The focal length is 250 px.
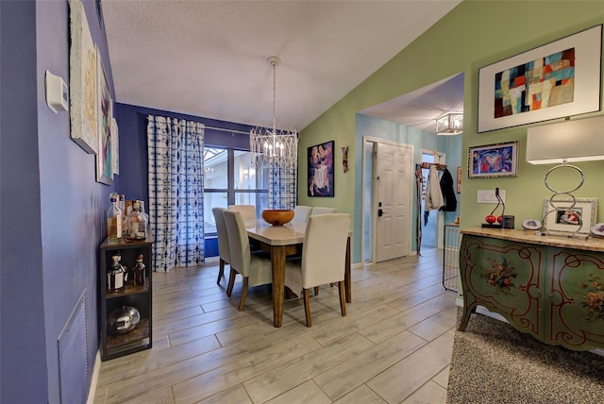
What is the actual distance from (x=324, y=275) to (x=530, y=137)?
1.94 m

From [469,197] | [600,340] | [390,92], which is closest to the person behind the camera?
[600,340]

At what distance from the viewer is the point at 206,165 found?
14.1 feet

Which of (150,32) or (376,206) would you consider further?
(376,206)

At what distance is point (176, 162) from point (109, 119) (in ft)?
5.18

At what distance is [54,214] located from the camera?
0.85 metres

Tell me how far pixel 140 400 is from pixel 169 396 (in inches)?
5.9

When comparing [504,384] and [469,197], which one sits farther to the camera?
[469,197]

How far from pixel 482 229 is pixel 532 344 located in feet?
3.03

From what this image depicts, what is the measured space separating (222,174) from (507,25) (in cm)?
405

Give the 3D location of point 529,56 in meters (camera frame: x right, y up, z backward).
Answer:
(1.92, 1.23, -2.14)

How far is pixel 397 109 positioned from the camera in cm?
365

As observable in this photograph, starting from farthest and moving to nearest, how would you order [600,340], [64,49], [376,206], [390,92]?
[376,206], [390,92], [600,340], [64,49]

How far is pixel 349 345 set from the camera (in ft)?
6.31

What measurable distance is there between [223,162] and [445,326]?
3883 mm

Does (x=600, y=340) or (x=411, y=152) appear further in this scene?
(x=411, y=152)

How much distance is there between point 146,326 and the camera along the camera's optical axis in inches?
77.3

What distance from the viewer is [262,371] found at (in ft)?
5.41

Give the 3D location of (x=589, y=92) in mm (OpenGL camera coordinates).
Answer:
(2121, 812, -1872)

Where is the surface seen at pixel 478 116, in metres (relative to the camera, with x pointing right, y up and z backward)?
(1.74, 0.84, -2.51)

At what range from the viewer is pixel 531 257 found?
69.5 inches

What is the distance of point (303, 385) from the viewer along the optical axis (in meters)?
1.53

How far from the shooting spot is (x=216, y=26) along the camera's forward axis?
2.40m
